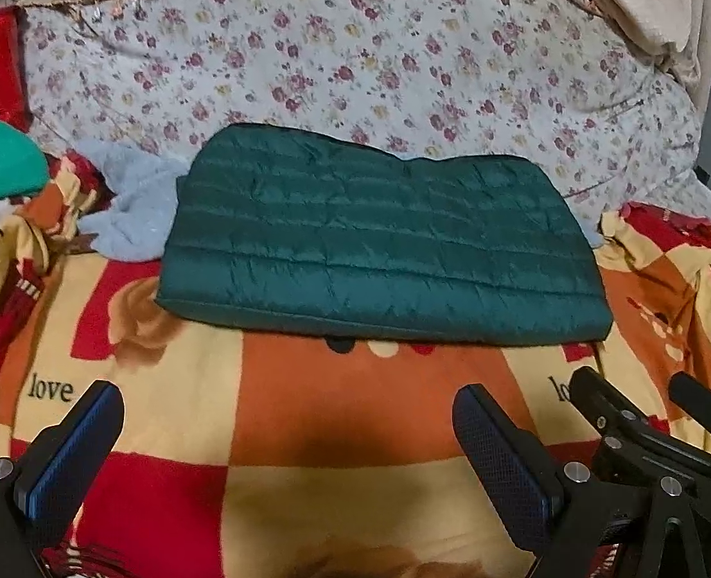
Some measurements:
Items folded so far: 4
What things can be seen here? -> Folded green quilted item, colourful checked blanket, floral fabric, light blue cloth, black gripper
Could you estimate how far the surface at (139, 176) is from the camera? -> roughly 49.2 centimetres
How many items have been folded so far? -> 4 items
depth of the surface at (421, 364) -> roughly 35.0 centimetres
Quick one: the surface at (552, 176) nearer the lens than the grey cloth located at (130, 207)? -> no
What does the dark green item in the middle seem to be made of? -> Shiny quilted fabric, perhaps nylon
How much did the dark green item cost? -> I can't tell its price from the photo.
